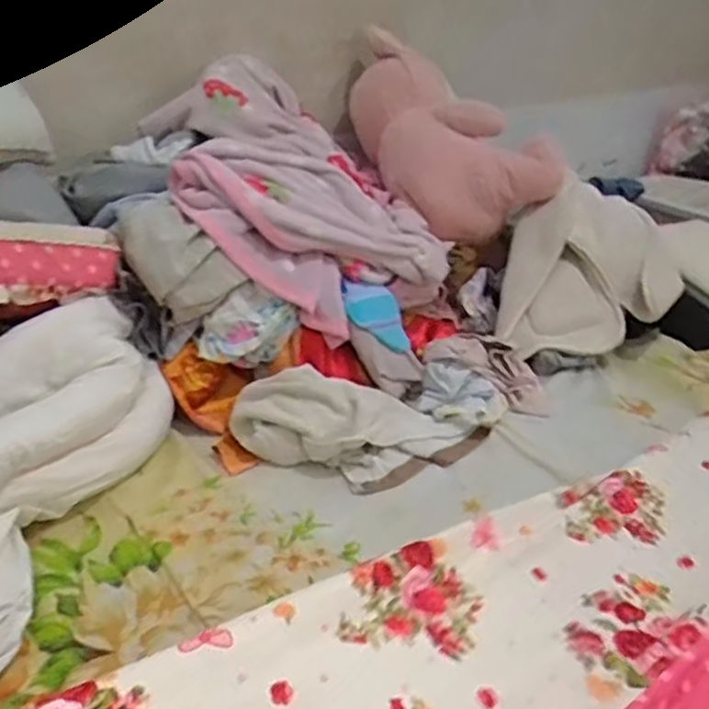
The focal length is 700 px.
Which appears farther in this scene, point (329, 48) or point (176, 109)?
point (329, 48)

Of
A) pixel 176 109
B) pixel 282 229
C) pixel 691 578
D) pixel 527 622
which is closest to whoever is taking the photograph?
pixel 527 622

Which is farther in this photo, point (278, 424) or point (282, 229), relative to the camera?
point (282, 229)

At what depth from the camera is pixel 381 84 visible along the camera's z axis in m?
1.508

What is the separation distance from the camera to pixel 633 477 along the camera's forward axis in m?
0.831

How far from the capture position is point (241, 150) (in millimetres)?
1136

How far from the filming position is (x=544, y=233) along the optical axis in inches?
48.73

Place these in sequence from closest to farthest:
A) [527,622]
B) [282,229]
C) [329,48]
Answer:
[527,622], [282,229], [329,48]

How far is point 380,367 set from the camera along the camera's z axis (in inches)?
40.13

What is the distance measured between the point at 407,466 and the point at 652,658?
385mm

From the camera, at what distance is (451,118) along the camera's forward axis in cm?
139.9

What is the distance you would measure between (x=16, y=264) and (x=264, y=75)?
71.3cm

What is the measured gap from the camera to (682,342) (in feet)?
4.214

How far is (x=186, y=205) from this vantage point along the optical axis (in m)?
0.997

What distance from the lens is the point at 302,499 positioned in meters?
0.846

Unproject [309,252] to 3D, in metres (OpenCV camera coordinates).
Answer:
(-0.065, -0.149, 1.015)

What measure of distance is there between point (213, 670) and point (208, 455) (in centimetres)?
46.9

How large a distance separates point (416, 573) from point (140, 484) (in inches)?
16.37

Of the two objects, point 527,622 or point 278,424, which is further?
point 278,424

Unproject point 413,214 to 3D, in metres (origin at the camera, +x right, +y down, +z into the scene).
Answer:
(0.103, -0.245, 1.221)

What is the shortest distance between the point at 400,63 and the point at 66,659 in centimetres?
126.9

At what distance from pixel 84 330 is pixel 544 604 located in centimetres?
62.1

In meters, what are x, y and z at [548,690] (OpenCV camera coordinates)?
(0.159, 0.274, 0.571)
